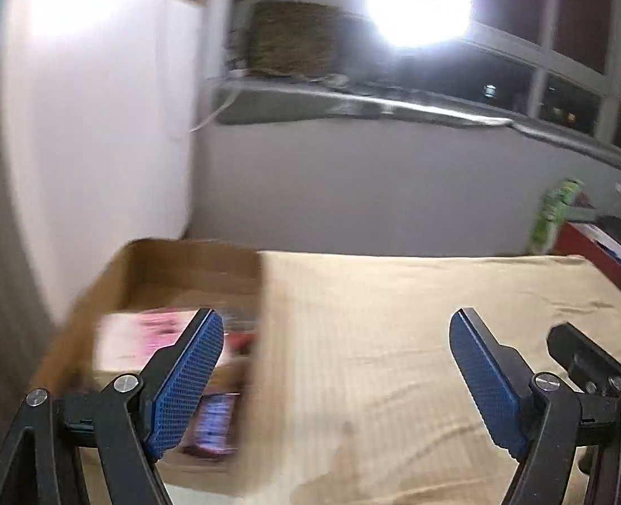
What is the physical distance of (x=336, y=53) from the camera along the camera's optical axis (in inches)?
50.59

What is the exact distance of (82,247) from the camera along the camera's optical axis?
1.076 ft

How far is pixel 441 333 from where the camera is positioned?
37.0 cm

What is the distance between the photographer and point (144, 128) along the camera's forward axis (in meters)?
0.48

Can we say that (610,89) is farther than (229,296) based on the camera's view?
Yes

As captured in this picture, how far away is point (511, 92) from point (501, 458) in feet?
6.08

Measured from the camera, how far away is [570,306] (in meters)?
0.41

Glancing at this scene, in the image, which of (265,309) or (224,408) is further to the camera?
(265,309)

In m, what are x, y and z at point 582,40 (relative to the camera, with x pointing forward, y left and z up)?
(1.265, -1.602, 1.232)

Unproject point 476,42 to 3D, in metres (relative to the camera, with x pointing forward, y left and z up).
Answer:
(1.328, -0.810, 1.031)

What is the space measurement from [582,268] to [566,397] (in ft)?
2.05

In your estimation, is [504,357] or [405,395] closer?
[504,357]

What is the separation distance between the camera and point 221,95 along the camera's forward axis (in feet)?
2.43

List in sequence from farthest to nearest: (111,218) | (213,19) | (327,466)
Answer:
(213,19)
(111,218)
(327,466)

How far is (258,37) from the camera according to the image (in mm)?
1229

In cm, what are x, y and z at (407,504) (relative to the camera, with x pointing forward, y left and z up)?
(19.6, -6.5, -18.7)

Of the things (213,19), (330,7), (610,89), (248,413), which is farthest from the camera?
(610,89)

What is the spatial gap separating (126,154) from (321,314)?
349mm

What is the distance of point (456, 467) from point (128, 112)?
0.56 m

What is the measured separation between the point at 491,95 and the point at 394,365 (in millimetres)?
1704

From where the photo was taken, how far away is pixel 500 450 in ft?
0.76

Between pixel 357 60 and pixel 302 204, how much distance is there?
87.2 cm

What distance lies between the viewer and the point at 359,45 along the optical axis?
1.31 meters
